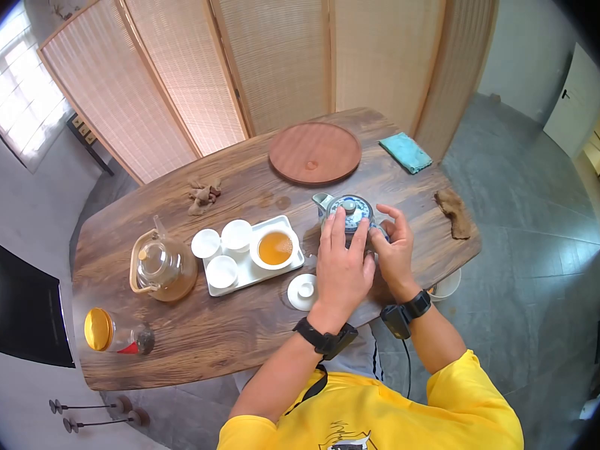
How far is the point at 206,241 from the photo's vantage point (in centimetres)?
44.2

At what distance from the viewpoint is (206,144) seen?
125.7cm

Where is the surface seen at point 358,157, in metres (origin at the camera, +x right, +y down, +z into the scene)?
(0.154, -0.177, 0.579)

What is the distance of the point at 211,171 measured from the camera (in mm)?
613

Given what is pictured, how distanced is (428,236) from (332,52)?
0.95 meters

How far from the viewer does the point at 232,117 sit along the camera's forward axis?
0.98 meters

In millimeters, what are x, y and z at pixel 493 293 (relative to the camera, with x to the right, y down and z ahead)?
(1123, 376, 930)

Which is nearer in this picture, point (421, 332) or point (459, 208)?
point (421, 332)

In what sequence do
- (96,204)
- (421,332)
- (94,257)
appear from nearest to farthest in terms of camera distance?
(421,332) → (94,257) → (96,204)

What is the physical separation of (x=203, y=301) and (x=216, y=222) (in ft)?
0.63

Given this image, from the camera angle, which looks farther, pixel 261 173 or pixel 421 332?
pixel 261 173

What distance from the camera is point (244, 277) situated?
1.479ft

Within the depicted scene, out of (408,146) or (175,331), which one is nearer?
(175,331)

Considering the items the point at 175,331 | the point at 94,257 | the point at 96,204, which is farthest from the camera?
the point at 96,204

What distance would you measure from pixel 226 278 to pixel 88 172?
7.417ft

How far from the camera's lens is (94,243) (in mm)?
526

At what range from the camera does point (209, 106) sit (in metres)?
0.97

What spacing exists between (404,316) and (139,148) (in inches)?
62.56

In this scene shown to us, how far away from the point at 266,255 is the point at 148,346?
1.117 ft

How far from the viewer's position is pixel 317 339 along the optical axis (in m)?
0.31

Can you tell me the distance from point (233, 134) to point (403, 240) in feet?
3.33

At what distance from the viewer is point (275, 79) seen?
0.89 meters

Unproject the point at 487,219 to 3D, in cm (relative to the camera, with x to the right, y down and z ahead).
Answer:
(128.5, -5.2, 118.8)
